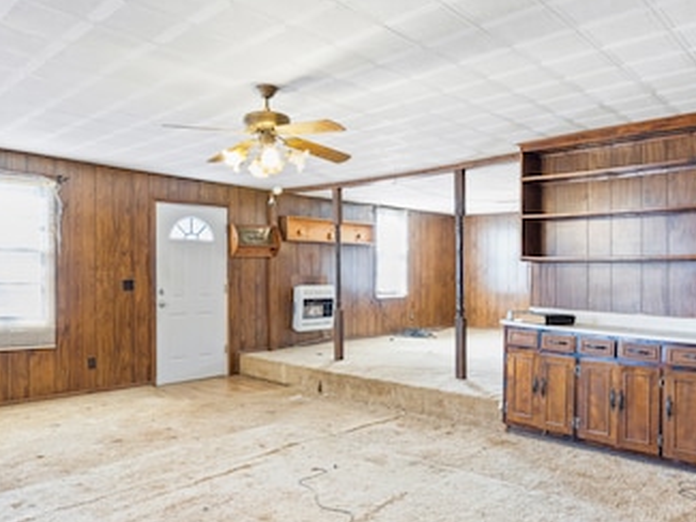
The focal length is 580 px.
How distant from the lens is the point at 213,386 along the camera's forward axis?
21.9 ft

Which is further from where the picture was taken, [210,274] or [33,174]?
[210,274]

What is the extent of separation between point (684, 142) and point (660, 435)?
7.30 ft

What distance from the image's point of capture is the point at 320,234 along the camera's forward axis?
335 inches

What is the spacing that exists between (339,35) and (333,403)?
391cm

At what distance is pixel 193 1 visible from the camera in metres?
2.63

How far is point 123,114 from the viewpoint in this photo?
4357mm

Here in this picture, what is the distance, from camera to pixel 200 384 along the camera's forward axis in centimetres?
679

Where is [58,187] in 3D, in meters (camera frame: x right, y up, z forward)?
(-2.95, 0.74, 5.87)

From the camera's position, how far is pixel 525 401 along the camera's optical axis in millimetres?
4619

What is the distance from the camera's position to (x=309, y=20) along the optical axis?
2.81 metres

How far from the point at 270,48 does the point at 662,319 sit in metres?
3.62

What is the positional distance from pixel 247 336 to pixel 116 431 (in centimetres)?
301

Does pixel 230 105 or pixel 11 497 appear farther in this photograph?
pixel 230 105

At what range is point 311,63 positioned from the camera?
10.9 ft

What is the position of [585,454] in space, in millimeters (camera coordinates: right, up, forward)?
(1741, -1432, 4177)

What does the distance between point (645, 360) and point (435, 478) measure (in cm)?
169

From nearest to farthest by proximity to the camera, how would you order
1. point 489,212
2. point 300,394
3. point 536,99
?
point 536,99
point 300,394
point 489,212

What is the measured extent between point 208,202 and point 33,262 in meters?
2.19

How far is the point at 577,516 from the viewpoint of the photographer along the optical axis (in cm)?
309

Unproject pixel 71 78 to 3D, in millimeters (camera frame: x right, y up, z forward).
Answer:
(-1708, 1118, 3599)

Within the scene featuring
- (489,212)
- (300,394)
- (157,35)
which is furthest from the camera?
(489,212)

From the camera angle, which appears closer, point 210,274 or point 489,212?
point 210,274
